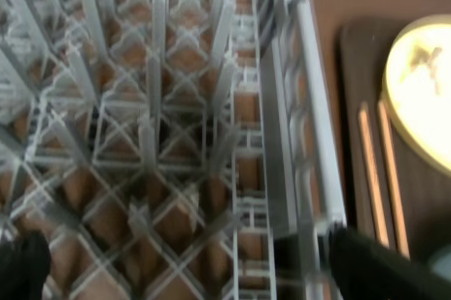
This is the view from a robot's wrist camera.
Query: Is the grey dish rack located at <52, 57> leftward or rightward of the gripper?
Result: Left
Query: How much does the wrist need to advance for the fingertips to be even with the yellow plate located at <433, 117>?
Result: 22cm
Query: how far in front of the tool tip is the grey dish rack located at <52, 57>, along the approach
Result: 23cm
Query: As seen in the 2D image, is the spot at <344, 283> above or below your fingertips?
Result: Below
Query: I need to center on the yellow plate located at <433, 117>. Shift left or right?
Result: Right
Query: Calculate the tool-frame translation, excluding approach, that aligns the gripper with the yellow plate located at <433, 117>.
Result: 25cm right, 5cm down
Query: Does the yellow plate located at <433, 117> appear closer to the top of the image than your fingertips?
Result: Yes
